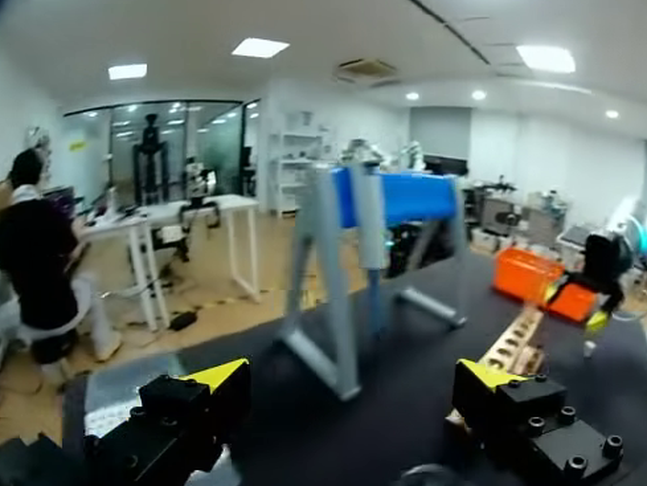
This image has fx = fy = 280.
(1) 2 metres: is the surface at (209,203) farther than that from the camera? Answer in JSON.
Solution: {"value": false}
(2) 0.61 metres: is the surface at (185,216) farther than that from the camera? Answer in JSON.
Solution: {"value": true}
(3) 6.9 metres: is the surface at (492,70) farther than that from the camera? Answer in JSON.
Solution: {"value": false}
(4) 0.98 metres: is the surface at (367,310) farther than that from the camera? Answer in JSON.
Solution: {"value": false}
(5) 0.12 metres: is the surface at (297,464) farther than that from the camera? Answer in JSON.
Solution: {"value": true}
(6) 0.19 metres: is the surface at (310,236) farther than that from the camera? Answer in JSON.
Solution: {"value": true}
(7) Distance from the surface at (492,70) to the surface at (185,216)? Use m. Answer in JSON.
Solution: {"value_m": 4.06}
